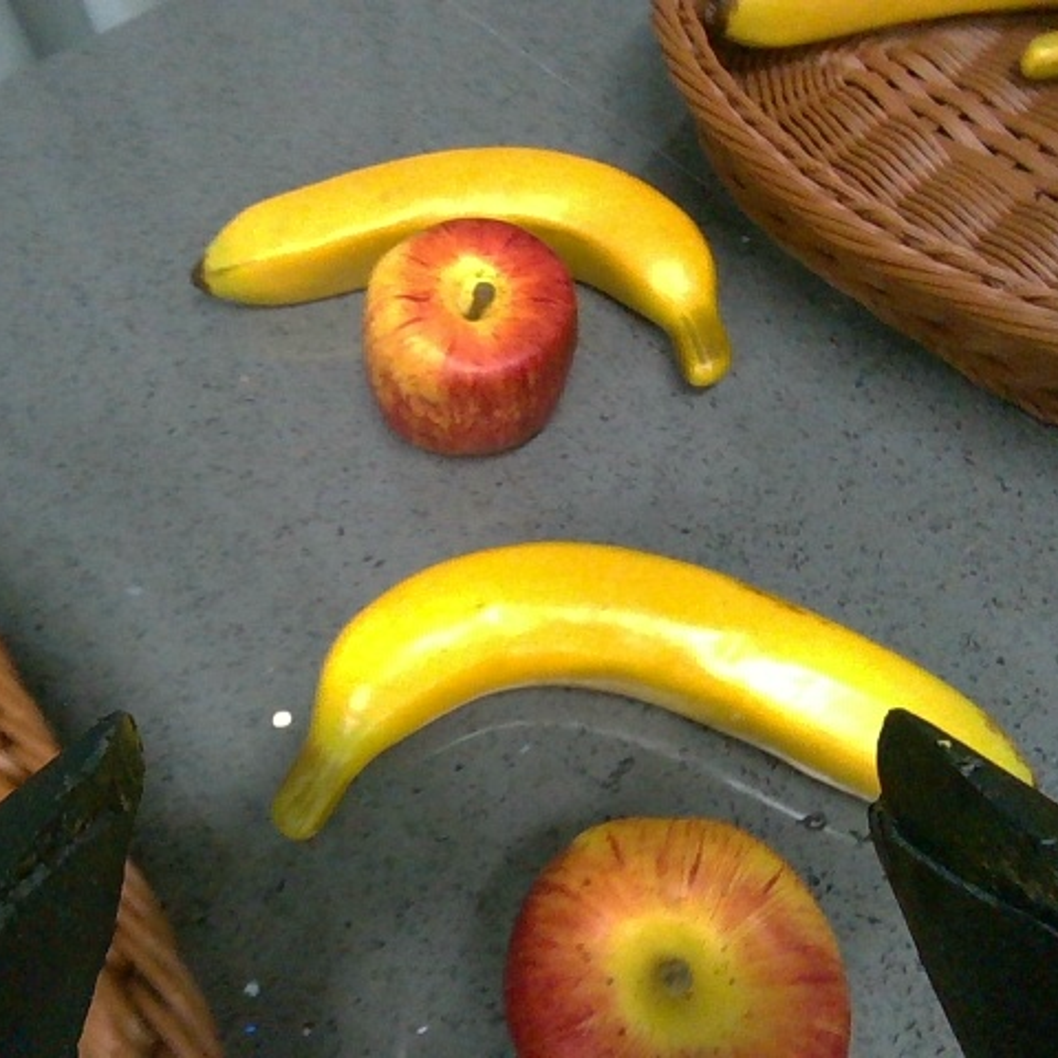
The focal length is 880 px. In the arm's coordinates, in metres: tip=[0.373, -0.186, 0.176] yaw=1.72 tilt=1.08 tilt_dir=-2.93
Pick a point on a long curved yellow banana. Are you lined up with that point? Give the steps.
Long curved yellow banana: pixel (638, 640)
Spot straight below the gripper: (500, 926)
Gap right in the picture ~ 0.037 m
Gap up in the picture ~ 0.061 m
Picture right, in the arm's axes = (cos(yaw), sin(yaw)) = (cos(1.72), sin(1.72)) = (-0.149, 0.989)
Picture up, in the arm's axes = (-sin(yaw), cos(yaw)) = (-0.989, -0.149)
Move = gap right * picture right + gap up * picture up = 0.037 * (-0.149, 0.989) + 0.061 * (-0.989, -0.149) = (-0.066, 0.028) m
New position = tip + move = (0.373, -0.186) + (-0.066, 0.028) = (0.307, -0.158) m
Distance to move = sqrt((-0.066)**2 + 0.028**2) = 0.072 m
Lined up (within 0.02 m)? 0.072 >= 0.02, so no
